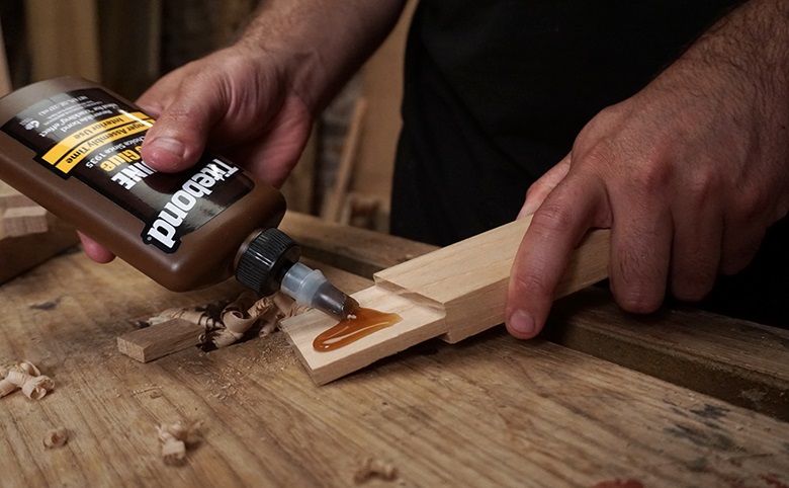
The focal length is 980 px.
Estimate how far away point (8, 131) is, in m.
0.469
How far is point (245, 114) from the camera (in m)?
0.580
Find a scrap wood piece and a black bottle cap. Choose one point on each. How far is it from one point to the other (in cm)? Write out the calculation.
Scrap wood piece: at (441, 299), depth: about 43.1 cm
Black bottle cap: at (267, 260), depth: about 44.7 cm
Offset in the image plane: about 8.0 cm
Depth offset = 44.7 - 43.1 = 1.6 cm
Total distance = sqrt(offset in the image plane^2 + depth offset^2) = sqrt(8.0^2 + 1.6^2) = 8.2 cm
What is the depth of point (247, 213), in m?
0.451
